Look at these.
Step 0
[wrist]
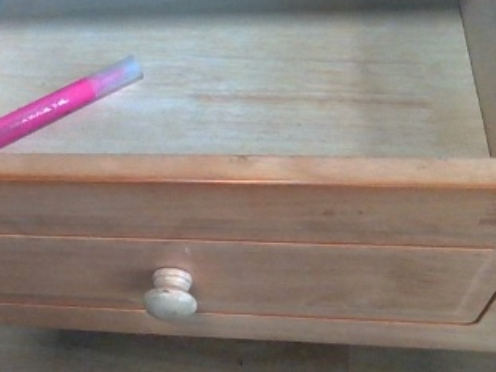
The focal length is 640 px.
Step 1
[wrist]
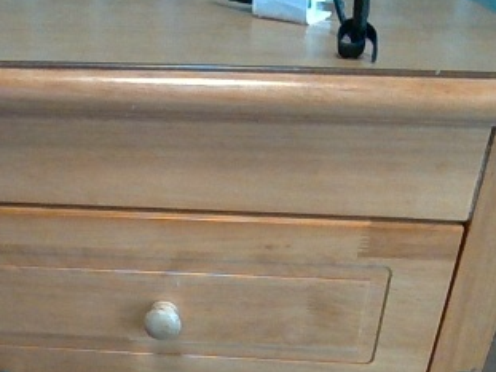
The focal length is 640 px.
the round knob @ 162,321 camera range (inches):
16
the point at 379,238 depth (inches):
16
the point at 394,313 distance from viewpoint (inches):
17
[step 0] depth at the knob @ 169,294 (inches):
11
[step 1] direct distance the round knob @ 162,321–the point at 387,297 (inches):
6
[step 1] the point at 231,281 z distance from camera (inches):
16
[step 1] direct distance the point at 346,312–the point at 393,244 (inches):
2
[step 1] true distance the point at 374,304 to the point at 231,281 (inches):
4
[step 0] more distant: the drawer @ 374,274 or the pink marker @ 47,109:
pink marker
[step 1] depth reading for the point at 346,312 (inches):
17
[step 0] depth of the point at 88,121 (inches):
16
